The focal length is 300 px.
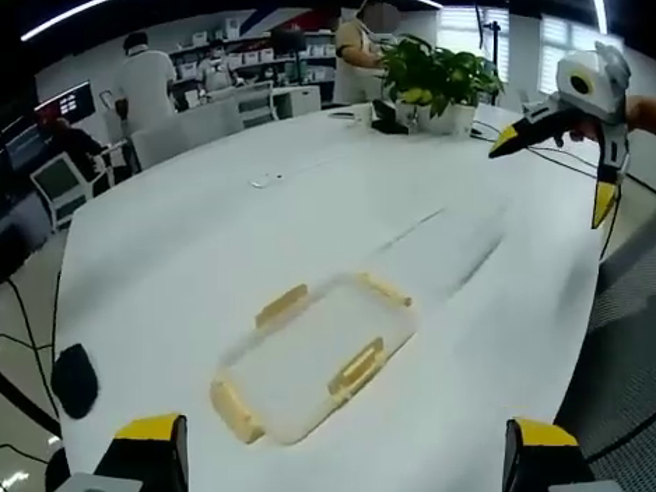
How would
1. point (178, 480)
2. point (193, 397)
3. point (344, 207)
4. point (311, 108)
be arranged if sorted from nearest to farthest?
point (178, 480) < point (193, 397) < point (344, 207) < point (311, 108)

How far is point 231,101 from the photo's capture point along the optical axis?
109.3cm

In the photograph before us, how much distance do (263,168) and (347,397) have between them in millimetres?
572

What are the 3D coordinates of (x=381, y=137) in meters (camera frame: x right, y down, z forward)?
(0.148, -0.317, 0.811)

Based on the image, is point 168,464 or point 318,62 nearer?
point 168,464

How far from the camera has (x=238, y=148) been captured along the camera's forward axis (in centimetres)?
85.7

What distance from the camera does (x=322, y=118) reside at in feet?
3.679

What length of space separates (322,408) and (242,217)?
0.347 metres

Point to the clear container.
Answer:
(311, 358)

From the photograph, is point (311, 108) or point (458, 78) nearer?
point (458, 78)

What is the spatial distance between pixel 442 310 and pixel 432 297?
0.068 ft

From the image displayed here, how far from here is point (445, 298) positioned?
29.0 centimetres

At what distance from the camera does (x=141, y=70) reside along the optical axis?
172.2 cm

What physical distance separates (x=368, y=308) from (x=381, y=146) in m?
0.568

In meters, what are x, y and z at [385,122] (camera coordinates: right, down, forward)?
(0.186, -0.427, 0.938)

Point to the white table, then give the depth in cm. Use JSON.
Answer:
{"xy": [325, 217], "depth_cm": 44.6}

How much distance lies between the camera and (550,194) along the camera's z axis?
1.621ft

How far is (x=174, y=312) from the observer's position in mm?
308

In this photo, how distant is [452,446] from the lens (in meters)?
0.166
